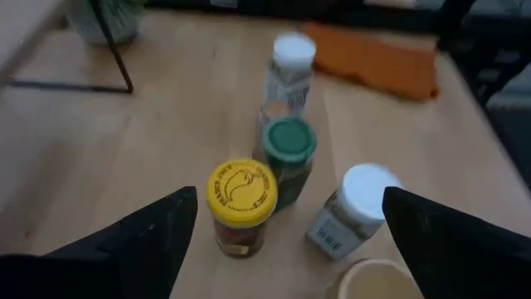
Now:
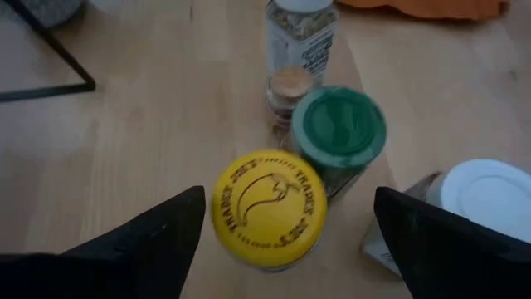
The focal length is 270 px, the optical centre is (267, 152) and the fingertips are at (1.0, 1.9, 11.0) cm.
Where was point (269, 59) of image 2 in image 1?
[264, 95]
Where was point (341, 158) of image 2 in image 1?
[287, 156]
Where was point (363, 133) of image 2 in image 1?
[302, 144]
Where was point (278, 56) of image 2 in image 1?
[270, 94]
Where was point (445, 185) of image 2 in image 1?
[345, 176]
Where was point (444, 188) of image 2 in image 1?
[344, 177]
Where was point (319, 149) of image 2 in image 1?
[275, 150]
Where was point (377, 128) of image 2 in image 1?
[312, 142]
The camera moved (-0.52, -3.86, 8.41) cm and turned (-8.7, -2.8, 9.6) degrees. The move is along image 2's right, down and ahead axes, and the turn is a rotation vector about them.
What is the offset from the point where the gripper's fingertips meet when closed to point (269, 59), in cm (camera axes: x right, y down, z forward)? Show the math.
Match in image 1: (264, 95)
Lens distortion: small
Without the rotation = (264, 95) rotated by (8.7, 2.8, -9.6) degrees = (264, 51)
Shift in y = 51 - 59 = -8 px, too small to triangulate
Estimated depth ≈ 23.2 cm
Right of the camera = (x - centre x) * depth / focal length = (269 - 267) * 23.2 / 270 = 0.2 cm
Down from the camera = (y - centre y) * depth / focal length = (59 - 152) * 23.2 / 270 = -8.0 cm
From the fingertips = (right, down, depth) - fingertips = (0.2, -8.0, 23.2) - (1.0, 1.9, 11.0) = (-0.8, -9.9, 12.2) cm
Would the fingertips close on that exact spot? no
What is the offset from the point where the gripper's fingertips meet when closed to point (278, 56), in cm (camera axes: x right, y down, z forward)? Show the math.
Match in image 1: (270, 94)
Lens distortion: small
Without the rotation = (270, 94) rotated by (8.7, 2.8, -9.6) degrees = (270, 49)
Shift in x = 270 - 278 = -8 px, too small to triangulate
Estimated depth ≈ 21.6 cm
Right of the camera = (x - centre x) * depth / focal length = (278 - 267) * 21.6 / 270 = 0.9 cm
Down from the camera = (y - centre y) * depth / focal length = (56 - 152) * 21.6 / 270 = -7.7 cm
From the fingertips = (right, down, depth) - fingertips = (0.9, -7.7, 21.6) - (1.0, 1.9, 11.0) = (-0.1, -9.6, 10.6) cm
Would the fingertips close on that exact spot? no
